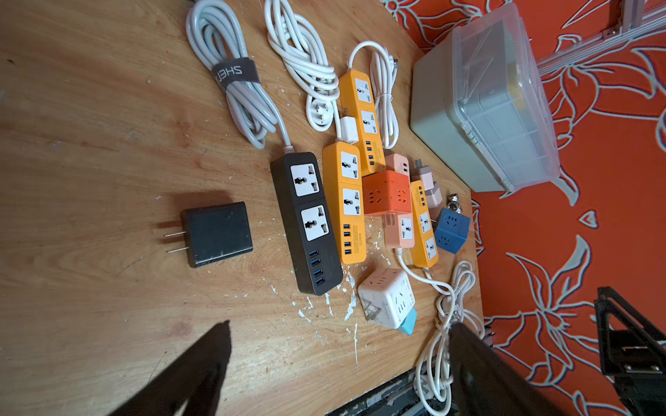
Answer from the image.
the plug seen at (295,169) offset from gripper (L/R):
1.9 inches left
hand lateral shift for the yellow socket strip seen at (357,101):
1.3 inches right
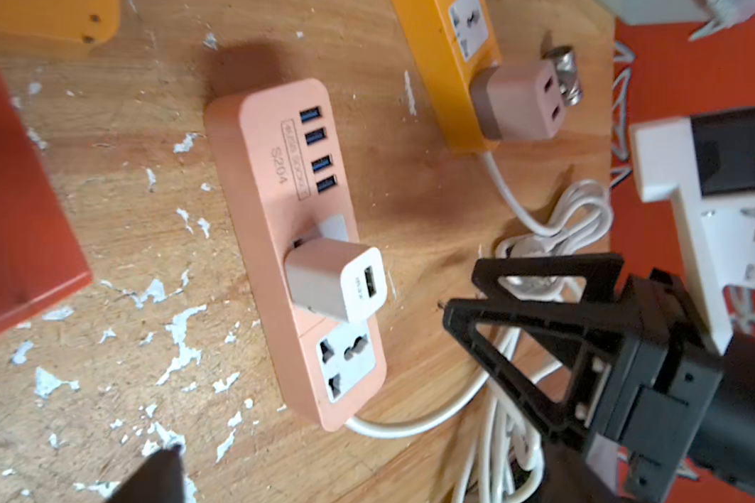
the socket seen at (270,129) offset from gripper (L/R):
1.4 inches left
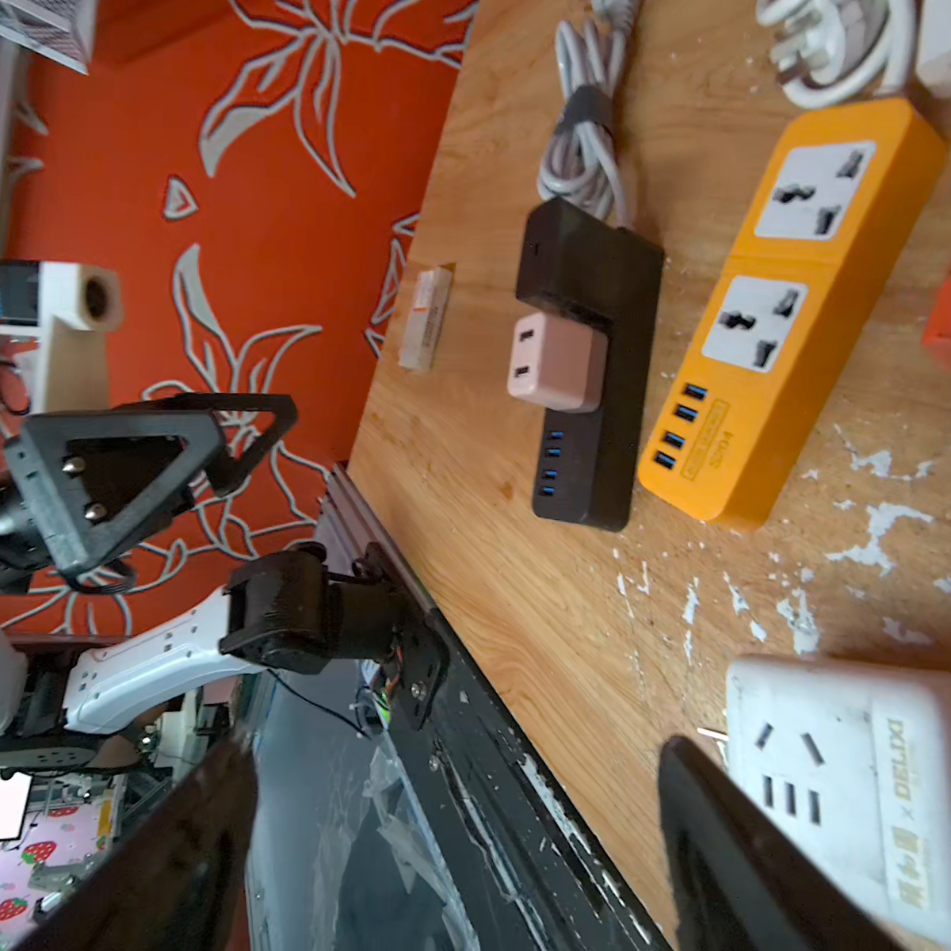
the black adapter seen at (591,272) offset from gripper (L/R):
2.8 inches right
